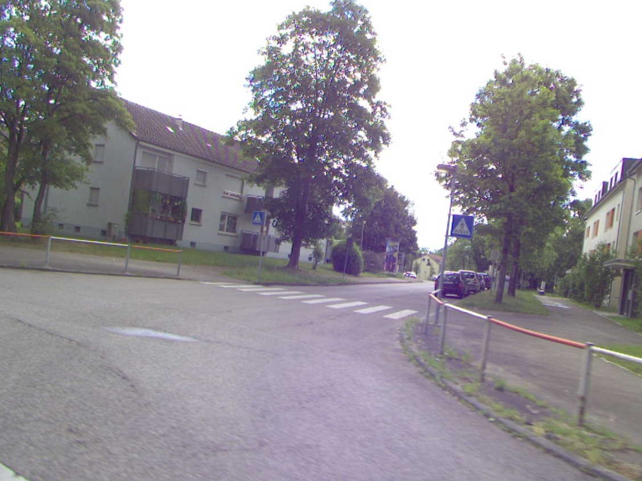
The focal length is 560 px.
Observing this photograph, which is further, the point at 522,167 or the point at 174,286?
the point at 522,167

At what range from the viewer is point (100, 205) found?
3644 cm

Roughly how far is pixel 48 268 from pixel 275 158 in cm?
2355

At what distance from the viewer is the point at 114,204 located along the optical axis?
35.8 metres

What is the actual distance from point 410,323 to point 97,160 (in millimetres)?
29262

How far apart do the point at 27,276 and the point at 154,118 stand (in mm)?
25973

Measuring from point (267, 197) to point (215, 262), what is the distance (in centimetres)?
703

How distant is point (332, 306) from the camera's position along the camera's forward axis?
1773cm

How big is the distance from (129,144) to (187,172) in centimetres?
428

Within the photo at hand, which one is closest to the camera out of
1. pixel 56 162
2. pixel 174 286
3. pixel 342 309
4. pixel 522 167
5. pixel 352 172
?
pixel 342 309

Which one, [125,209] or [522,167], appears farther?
[125,209]

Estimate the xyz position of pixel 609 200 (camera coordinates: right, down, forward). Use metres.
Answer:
(24.67, -3.31, 46.07)

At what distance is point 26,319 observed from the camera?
9.22 m

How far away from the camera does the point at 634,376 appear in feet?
31.0

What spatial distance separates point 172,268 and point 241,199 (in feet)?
59.6

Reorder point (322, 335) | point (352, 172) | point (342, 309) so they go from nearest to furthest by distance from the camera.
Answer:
point (322, 335) → point (342, 309) → point (352, 172)

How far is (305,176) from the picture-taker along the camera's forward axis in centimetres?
3318

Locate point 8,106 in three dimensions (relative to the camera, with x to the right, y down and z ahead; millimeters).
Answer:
(-12761, -5275, 24843)

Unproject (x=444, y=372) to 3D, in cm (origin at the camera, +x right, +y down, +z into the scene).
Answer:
(177, 181, 778)

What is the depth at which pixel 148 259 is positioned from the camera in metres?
28.9

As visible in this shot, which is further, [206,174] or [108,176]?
[206,174]

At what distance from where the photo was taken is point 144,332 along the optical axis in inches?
367

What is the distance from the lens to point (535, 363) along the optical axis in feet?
32.3
